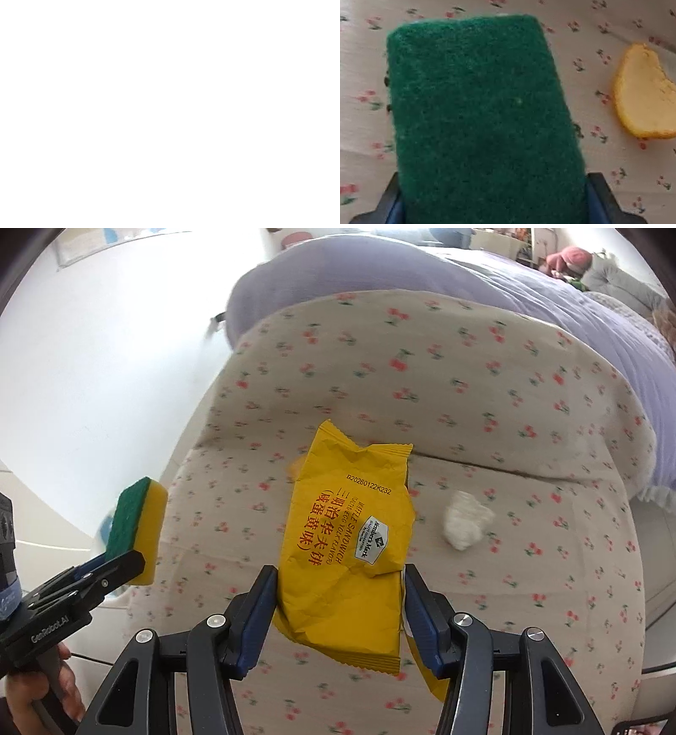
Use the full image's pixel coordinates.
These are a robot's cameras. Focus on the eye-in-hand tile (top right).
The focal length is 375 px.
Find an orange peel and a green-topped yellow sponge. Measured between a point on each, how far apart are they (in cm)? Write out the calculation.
Orange peel: pixel (649, 102), depth ≈ 25.8 cm
Green-topped yellow sponge: pixel (479, 132), depth ≈ 11.1 cm
Offset across the image ≈ 11.7 cm
Depth offset = 25.8 − 11.1 = 14.7 cm
Straight-line distance = √(offset across the image² + depth offset²) = √(11.7² + 14.7²) = 18.8 cm
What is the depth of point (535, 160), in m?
0.110
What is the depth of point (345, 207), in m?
0.173
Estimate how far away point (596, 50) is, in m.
0.296
